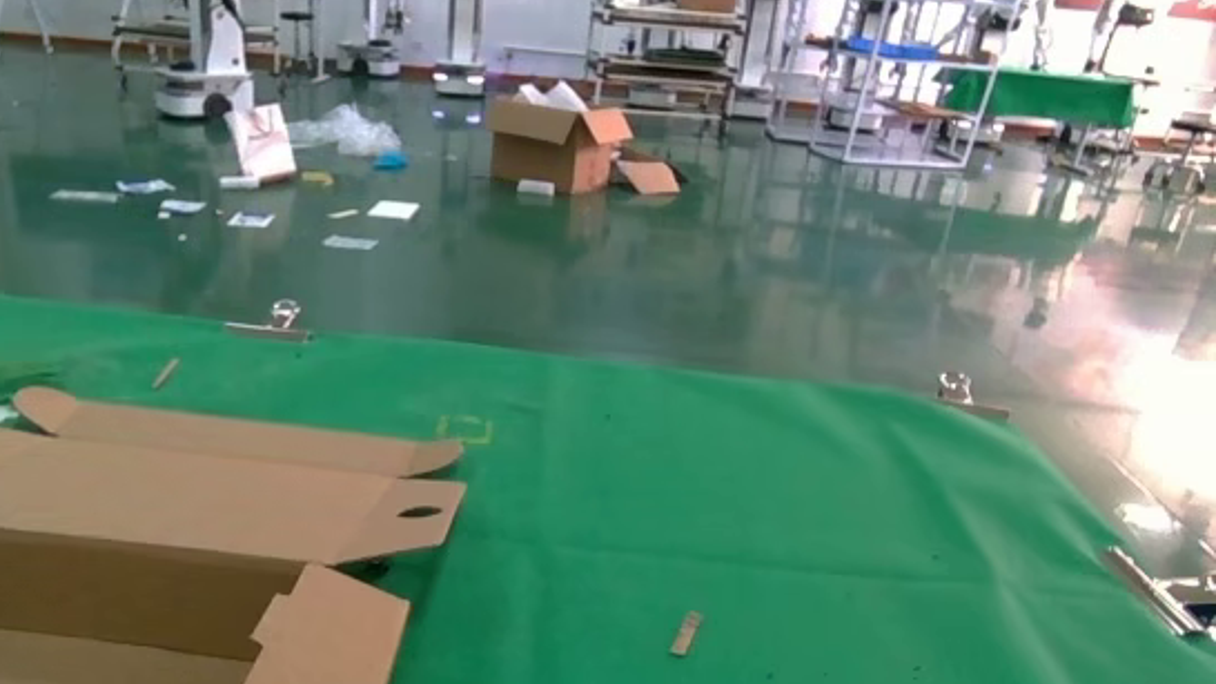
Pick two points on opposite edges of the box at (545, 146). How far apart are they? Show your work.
True span ≈ 58.5 cm
Opposite edges: (493, 141), (610, 153)
Span in pixels = √((610 - 493)² + (153 - 141)²) = 118 px
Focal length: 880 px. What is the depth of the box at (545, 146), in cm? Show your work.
Depth = focal length × true span / span in pixels = 880 × 58.5 / 118 = 436.3 cm
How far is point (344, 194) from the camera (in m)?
4.042
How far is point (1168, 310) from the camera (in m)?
3.351
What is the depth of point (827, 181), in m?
4.623
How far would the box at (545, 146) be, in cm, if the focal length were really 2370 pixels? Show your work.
Depth = focal length × true span / span in pixels = 2370 × 58.5 / 118 = 1175.0 cm
